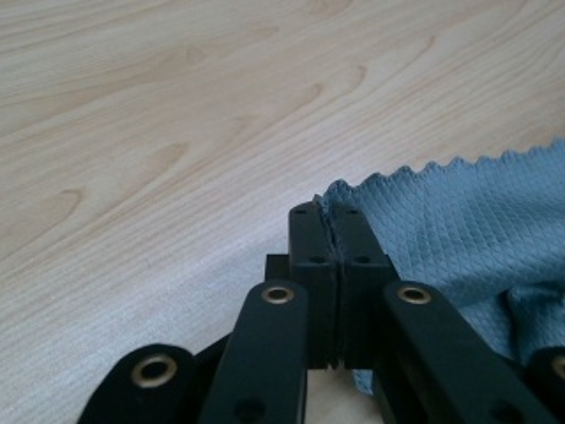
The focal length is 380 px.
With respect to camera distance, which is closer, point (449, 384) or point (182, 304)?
point (449, 384)

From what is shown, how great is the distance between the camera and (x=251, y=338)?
0.202 ft

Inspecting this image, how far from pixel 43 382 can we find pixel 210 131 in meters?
0.123

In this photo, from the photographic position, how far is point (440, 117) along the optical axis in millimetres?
208

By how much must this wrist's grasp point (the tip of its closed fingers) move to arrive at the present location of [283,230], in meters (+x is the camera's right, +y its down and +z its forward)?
(-0.010, 0.001, 0.049)

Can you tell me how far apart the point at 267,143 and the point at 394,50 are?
11.6 centimetres

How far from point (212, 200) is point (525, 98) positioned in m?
0.193

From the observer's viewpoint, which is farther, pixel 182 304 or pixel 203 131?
pixel 203 131

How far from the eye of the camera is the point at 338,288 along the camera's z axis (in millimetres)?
82

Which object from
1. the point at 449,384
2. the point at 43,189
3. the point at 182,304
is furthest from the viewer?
the point at 43,189

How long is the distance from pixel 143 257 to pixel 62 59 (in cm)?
13.4

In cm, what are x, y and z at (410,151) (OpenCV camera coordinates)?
(6.4, -3.1, 19.2)

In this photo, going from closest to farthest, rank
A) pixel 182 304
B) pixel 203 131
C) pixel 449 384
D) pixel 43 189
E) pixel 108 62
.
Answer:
pixel 449 384
pixel 182 304
pixel 43 189
pixel 203 131
pixel 108 62

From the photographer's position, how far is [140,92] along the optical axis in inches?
7.82

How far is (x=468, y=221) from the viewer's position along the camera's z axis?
5.85 inches

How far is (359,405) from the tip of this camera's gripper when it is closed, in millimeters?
61

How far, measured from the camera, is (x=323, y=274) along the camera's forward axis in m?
0.081

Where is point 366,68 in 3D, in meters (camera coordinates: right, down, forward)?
(0.050, -0.085, 0.226)

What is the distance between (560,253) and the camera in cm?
14.3

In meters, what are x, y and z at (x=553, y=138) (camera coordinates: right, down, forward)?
(0.148, -0.040, 0.206)

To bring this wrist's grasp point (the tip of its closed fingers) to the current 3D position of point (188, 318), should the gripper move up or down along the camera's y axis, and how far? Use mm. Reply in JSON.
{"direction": "down", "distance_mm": 32}

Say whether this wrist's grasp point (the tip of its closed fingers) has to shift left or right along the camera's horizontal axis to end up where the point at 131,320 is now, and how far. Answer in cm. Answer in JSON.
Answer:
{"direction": "left", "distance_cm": 6.4}

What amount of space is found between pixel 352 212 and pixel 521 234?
0.248 ft

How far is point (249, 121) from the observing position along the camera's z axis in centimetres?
19.4

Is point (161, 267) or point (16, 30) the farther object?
point (16, 30)

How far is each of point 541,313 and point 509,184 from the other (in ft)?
0.200

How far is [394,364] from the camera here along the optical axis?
0.227 ft
